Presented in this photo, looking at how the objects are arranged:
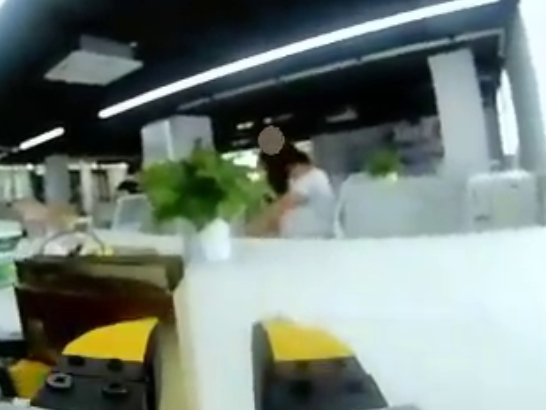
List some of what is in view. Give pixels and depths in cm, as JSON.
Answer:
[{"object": "potted plant", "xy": [197, 198], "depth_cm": 96.4}, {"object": "box", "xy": [119, 301], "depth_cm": 21.7}]

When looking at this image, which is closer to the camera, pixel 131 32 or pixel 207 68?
pixel 131 32

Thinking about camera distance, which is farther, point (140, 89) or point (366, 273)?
point (140, 89)

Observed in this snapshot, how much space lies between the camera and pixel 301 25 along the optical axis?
12.783ft

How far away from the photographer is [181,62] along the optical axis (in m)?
4.301

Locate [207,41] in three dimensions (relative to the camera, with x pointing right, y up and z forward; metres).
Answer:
(-0.700, 1.848, 3.923)

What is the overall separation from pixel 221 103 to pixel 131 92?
1.421 m

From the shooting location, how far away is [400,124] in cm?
526.0

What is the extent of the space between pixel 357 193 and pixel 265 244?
391mm

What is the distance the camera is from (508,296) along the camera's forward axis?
19.63 inches

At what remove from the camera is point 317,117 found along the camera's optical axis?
5497 millimetres

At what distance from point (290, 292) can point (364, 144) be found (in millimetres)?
4995

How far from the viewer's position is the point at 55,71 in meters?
3.554

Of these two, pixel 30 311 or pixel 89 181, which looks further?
pixel 89 181

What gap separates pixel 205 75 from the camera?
4.542 m

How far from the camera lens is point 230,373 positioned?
400mm

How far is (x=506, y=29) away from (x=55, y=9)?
18.339 feet

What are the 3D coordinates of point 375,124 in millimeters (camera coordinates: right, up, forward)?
(1545, 1137, 5347)
